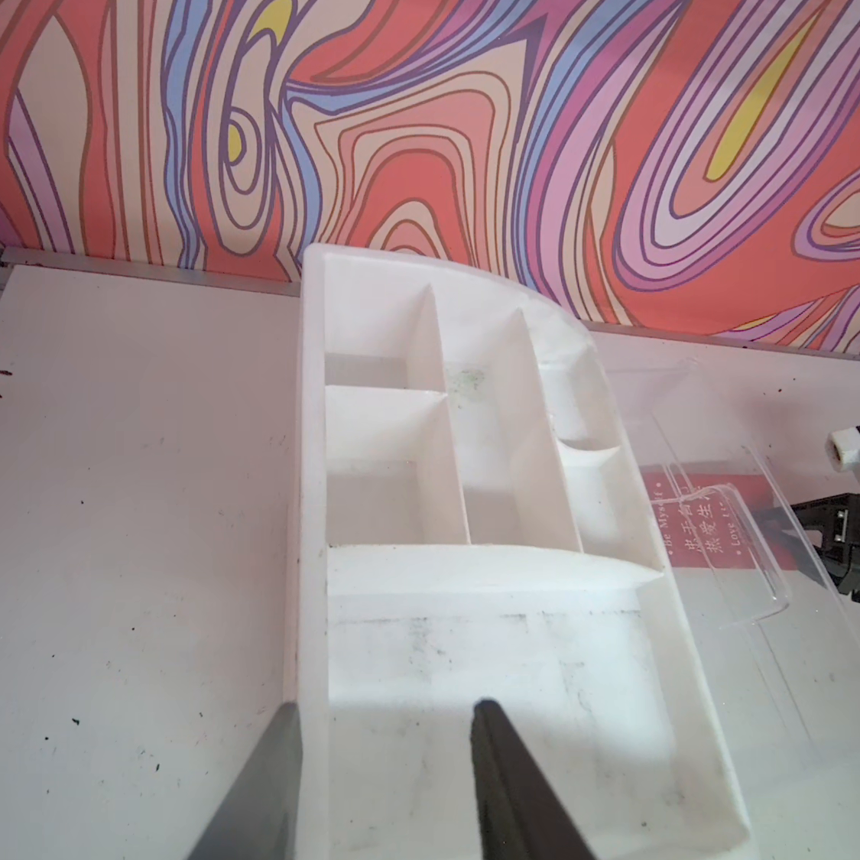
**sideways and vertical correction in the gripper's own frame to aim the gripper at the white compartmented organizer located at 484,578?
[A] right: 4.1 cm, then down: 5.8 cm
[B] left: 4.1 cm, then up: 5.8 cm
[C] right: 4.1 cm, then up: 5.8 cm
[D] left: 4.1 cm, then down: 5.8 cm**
[A]

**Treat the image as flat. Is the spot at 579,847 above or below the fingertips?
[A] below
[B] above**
[A]

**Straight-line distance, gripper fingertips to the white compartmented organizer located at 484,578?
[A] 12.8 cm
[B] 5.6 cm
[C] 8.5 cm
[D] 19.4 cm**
[A]

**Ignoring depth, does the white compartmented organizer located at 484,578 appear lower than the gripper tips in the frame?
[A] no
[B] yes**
[A]

